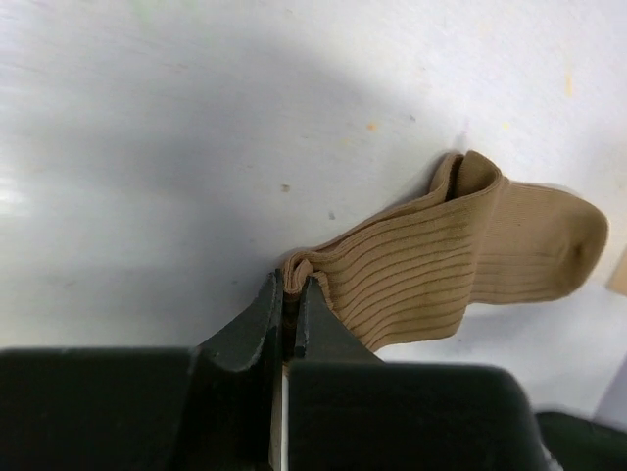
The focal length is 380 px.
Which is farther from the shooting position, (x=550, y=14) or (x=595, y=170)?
(x=595, y=170)

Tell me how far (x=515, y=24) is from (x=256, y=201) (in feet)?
0.479

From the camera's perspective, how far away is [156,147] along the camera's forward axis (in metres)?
0.114

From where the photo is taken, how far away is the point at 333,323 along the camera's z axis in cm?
9.6

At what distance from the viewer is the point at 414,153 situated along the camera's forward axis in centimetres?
17.0

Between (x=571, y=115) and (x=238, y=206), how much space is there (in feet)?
0.696

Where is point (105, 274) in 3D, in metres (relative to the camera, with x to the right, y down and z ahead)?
(-0.065, 0.011, 0.119)

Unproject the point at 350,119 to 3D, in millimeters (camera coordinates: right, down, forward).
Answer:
(15, -45, 146)

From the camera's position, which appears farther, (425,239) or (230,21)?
(425,239)

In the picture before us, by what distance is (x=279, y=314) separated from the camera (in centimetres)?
10.2

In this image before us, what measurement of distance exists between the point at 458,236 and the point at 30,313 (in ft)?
0.545

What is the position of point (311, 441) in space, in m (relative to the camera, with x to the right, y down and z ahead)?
(0.000, 0.016, 0.030)

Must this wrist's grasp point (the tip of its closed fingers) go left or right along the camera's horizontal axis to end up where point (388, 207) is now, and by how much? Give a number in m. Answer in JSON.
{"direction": "right", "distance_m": 0.041}

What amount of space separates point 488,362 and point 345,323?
17.6cm

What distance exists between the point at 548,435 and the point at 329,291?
105mm

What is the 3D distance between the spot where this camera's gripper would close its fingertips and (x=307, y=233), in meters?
0.021

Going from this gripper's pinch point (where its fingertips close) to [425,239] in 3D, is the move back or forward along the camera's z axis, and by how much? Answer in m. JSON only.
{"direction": "forward", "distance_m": 0.027}

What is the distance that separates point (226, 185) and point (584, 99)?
22.5 centimetres

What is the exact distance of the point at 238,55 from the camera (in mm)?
116

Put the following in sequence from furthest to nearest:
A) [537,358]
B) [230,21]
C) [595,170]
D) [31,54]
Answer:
[537,358]
[595,170]
[230,21]
[31,54]

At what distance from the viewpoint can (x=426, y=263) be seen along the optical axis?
0.181 meters

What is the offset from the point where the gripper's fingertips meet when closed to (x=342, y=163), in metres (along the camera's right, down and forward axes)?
(0.018, -0.047, 0.002)

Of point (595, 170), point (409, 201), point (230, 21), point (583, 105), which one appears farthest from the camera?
point (595, 170)

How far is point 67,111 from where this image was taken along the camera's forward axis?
0.099m

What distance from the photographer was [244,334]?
88 millimetres

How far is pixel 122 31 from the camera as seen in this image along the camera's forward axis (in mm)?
99

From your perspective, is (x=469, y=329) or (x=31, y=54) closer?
(x=31, y=54)
